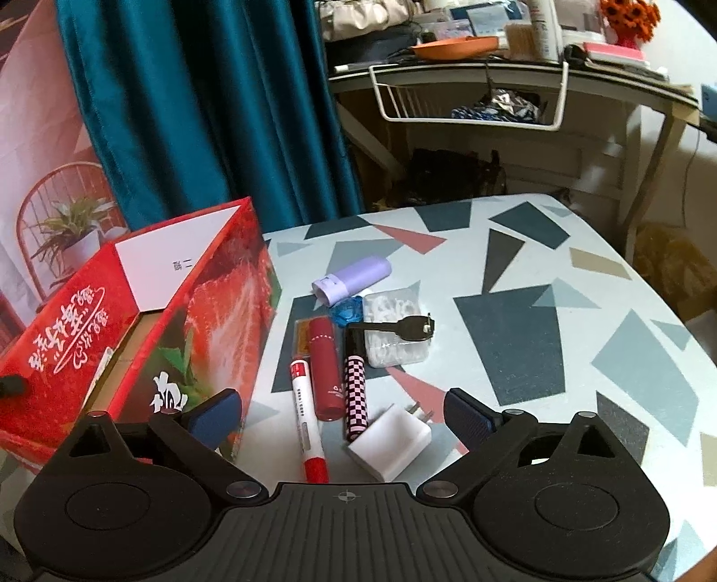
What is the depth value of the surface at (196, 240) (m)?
0.378 meters
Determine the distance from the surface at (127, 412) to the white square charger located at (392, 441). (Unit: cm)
16.9 centimeters
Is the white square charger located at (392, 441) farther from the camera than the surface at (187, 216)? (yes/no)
No
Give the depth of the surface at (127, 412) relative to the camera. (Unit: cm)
14.4 centimeters
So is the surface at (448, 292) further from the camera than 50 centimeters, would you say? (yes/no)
No
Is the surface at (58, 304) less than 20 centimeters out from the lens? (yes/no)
No
